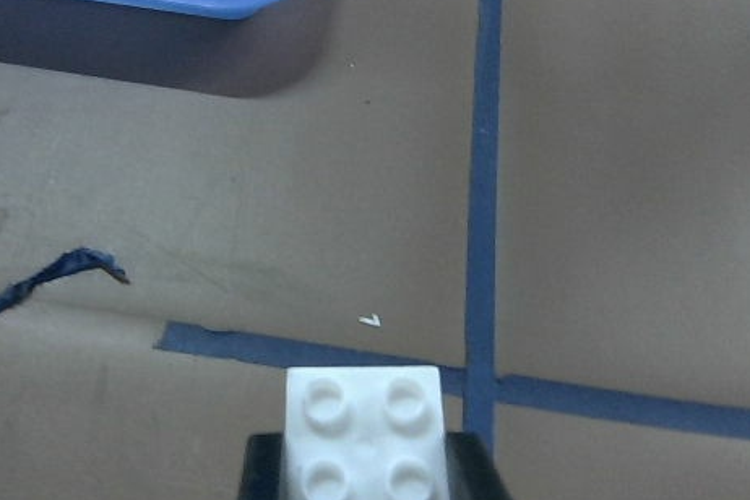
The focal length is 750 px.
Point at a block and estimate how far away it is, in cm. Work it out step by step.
Location: (364, 460)
Opposite edges: (286, 452), (443, 452)
Size in pixels = 443 − 286 = 157 px
True size ≈ 3.0 cm
Distance = focal length × true size ÷ size in pixels = 750 × 3.0 ÷ 157 = 14.3 cm
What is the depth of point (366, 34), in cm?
31.3
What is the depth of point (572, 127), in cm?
29.1
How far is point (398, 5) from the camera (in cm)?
32.2
